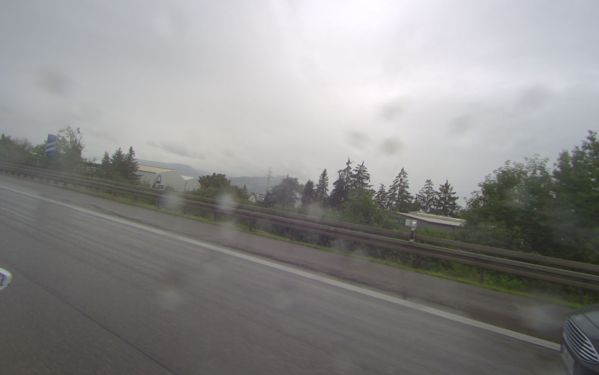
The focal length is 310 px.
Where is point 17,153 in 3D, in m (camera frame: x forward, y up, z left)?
(23.39, 3.06, 21.51)

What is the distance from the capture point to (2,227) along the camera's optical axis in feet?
21.5

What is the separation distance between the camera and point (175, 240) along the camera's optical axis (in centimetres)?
784

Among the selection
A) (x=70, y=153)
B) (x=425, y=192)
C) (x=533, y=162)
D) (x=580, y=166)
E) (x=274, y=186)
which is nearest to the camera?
(x=580, y=166)

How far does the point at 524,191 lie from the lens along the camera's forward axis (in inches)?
501

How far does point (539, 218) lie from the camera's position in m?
11.9

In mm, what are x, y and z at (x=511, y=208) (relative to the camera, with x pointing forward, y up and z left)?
(13362, -531, -9131)

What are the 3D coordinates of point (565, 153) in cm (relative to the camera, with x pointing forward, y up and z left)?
(1321, 175, -1134)

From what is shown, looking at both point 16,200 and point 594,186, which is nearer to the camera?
point 594,186

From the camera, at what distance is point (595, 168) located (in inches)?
411

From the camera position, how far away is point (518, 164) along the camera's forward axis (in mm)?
14120

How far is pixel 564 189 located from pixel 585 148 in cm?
199

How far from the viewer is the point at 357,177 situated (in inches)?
2680

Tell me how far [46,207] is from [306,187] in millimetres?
45596

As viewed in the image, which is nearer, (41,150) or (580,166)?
(580,166)

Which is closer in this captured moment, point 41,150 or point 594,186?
point 594,186

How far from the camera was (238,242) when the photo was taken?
8.75 meters

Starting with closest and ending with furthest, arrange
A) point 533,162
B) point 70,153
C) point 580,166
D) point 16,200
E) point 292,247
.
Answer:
1. point 292,247
2. point 580,166
3. point 533,162
4. point 16,200
5. point 70,153

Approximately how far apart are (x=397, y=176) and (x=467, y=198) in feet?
188

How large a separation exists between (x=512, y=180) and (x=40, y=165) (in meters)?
31.9

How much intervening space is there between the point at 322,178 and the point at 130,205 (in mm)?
54829

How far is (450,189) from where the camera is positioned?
74554 mm

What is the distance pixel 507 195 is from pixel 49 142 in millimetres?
31420
